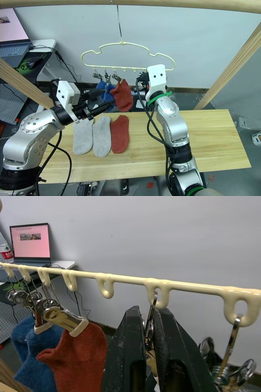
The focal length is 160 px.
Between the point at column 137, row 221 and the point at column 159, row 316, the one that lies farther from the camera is the point at column 137, row 221.
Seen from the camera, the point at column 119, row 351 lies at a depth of 6.5 centimetres.
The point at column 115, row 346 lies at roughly 6.8 centimetres from the camera.
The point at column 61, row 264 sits 92.9 centimetres from the camera.
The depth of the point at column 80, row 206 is 75.8 centimetres.
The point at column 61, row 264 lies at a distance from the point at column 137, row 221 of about 52.4 centimetres.
